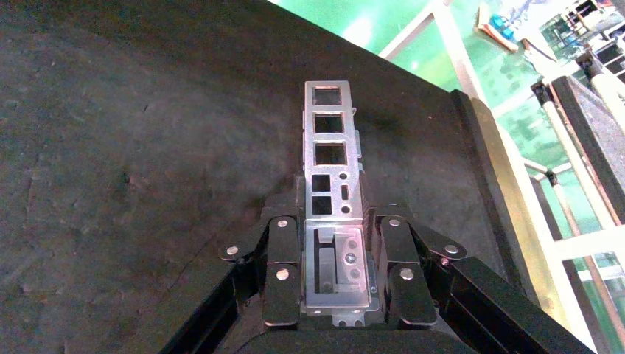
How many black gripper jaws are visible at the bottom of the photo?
Two
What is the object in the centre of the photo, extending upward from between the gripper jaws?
A metal plate with cutouts
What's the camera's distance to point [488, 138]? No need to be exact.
~13 in.
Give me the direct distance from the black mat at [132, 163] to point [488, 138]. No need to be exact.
~13 in.
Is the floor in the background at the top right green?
Yes, the floor in the background is green.
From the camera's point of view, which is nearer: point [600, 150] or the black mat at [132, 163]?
The black mat at [132, 163].
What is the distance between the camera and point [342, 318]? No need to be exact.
~5 in.
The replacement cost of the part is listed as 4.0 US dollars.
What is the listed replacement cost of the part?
4.0 US dollars
